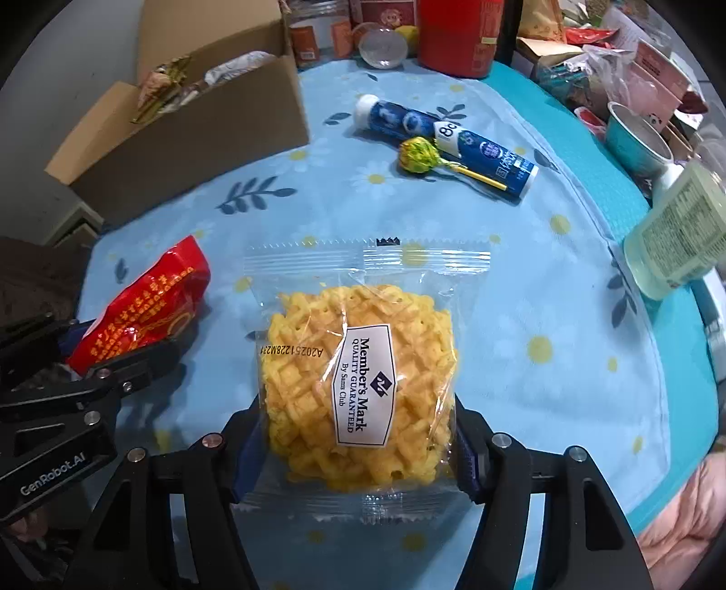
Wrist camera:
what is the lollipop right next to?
the lollipop is next to a blue tube on the cloth.

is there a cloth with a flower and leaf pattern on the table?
yes, there's a cloth with flowers and leaves on it.

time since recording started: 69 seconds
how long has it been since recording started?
it's been 69 seconds since recording started.

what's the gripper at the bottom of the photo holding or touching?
a clear packet of yellow snack

Determine the distance from the lollipop at x=419, y=156 to the open corrugated cardboard box at x=204, y=135. [millimeters]
159 mm.

